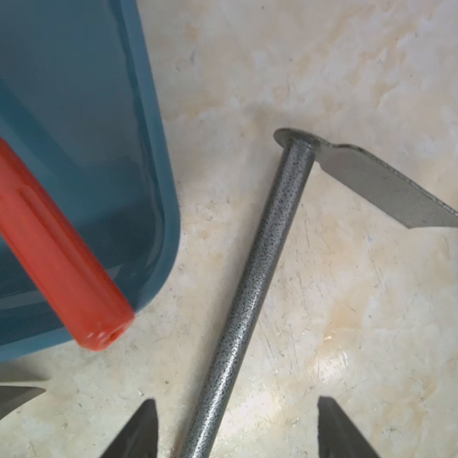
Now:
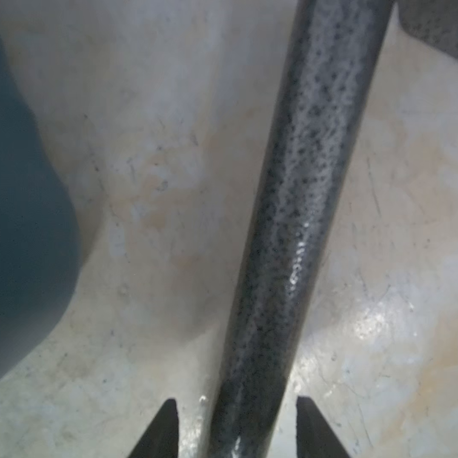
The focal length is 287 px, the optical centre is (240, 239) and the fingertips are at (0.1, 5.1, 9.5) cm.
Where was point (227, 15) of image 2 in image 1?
[250, 150]
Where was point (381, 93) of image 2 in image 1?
[312, 194]
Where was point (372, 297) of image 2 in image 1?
[303, 287]
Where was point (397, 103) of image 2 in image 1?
[319, 199]
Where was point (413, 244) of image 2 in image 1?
[324, 263]
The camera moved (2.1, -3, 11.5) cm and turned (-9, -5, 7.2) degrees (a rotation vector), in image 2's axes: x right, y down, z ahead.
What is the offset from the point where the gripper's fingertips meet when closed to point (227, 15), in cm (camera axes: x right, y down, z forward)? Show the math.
Same point in image 1: (250, 150)
Lens distortion: small
Corrected for the turn = (250, 150) rotated by (9, 5, -7.2) degrees = (262, 95)
Shift in y = 95 - 15 = 80 px
Pixels from centre = 95 - 239 = -144 px
Depth = (focal length * move down - pixels from centre * move ahead) / shift = (287 * (-3) - (-144) * 11.5) / 80 = (-861 - (-1656)) / 80 = 795 / 80 = 9.9 cm
Right of the camera ~ -0.4 cm
Down from the camera ~ -7.2 cm
From the fingertips = (right, down, depth) - fingertips = (-0.4, -7.2, 9.9) - (0.1, 5.1, 9.5) = (-0.5, -12.3, 0.4) cm
Between the fingers? no
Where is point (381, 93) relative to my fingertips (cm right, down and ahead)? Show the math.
Same point in image 1: (312, 194)
Lens distortion: small
Corrected for the turn = (312, 194) rotated by (9, 5, -7.2) degrees = (333, 133)
Shift in x = 333 - 381 = -48 px
Pixels from centre = 333 - 240 = 93 px
Depth = (focal length * move right - pixels from centre * move ahead) / shift = (287 * 2.1 - 93 * 11.5) / (-48) = (602.7 - 1069.5) / (-48) = -466.8 / (-48) = 9.7 cm
Right of the camera ~ 4.8 cm
Down from the camera ~ -4.6 cm
From the fingertips = (right, down, depth) - fingertips = (4.8, -4.6, 9.7) - (0.1, 5.1, 9.5) = (4.7, -9.7, 0.2) cm
Between the fingers? no
